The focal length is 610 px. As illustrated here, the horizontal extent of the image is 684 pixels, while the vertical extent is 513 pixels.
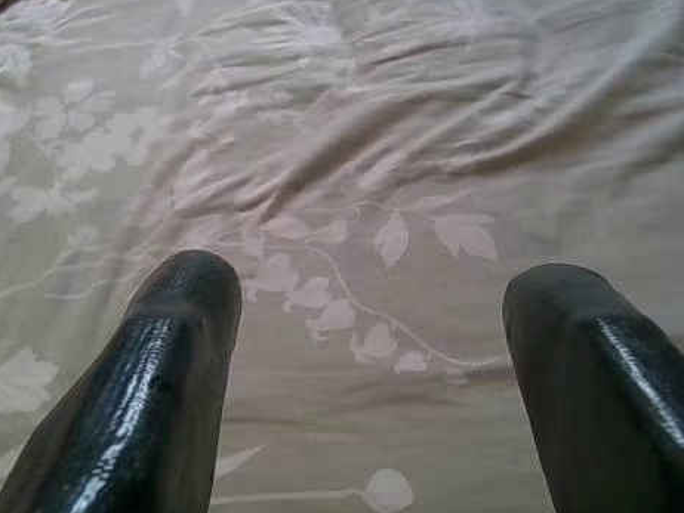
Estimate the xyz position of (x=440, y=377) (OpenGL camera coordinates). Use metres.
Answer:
(0.049, -0.061, -0.300)

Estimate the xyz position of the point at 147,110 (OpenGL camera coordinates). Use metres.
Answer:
(-0.157, 0.118, -0.471)

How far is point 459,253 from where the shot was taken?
339 mm

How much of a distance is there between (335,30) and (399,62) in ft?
0.25

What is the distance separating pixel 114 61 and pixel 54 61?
0.07 m

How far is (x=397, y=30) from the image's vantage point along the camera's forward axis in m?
0.47

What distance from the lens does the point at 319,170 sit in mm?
397

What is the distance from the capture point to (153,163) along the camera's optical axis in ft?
1.42

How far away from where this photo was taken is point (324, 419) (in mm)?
300

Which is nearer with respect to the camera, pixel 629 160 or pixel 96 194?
pixel 629 160

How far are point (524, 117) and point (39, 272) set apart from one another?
33.9 centimetres

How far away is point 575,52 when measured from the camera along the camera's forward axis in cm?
41.6

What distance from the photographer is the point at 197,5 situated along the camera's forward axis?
0.55m

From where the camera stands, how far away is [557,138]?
1.225 feet

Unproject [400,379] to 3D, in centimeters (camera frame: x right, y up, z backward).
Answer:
(2.9, -6.3, -30.4)

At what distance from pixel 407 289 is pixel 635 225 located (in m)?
0.13

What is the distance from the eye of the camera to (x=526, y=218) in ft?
1.13

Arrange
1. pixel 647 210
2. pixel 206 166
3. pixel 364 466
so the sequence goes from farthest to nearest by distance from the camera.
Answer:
pixel 206 166
pixel 647 210
pixel 364 466

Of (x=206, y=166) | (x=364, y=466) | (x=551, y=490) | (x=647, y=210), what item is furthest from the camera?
(x=206, y=166)

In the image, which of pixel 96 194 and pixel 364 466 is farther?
pixel 96 194

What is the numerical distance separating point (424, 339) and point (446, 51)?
0.785ft

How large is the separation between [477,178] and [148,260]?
215mm

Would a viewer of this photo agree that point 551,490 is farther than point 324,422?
No
